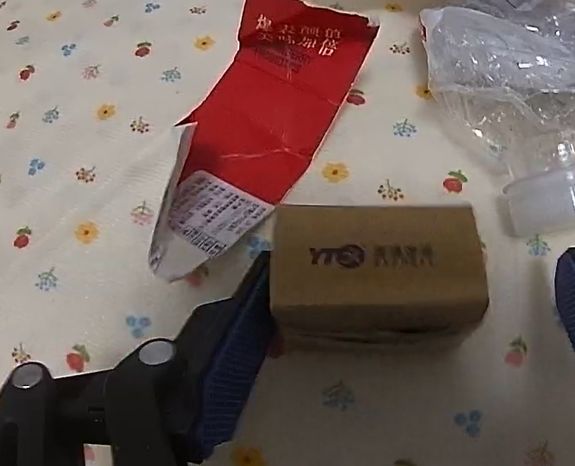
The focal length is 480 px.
**Which sits further from the lens, the spot at pixel column 260, row 104 or the spot at pixel column 471, row 444?**
the spot at pixel column 260, row 104

**farther from camera: the spot at pixel column 7, row 126 or the spot at pixel column 564, row 348?**
the spot at pixel column 7, row 126

**What is the depth value of the spot at pixel column 157, row 288? No need to be exact.**
0.13 metres

**Please tell me the depth of the spot at pixel column 481, row 263 as seen from the camera. No need to be exact.**
0.10 metres

